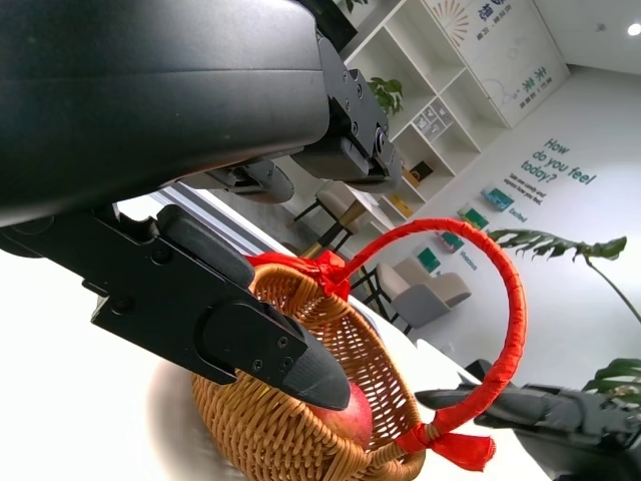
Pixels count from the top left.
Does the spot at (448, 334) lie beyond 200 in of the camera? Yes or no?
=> no
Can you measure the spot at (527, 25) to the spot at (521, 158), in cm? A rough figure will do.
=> approx. 118 cm
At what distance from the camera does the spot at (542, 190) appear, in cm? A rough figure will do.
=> approx. 335 cm
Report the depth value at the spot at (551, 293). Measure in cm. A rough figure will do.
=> approx. 287 cm
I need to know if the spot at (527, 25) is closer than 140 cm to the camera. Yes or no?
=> no
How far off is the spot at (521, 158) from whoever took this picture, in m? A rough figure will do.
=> approx. 3.69 m
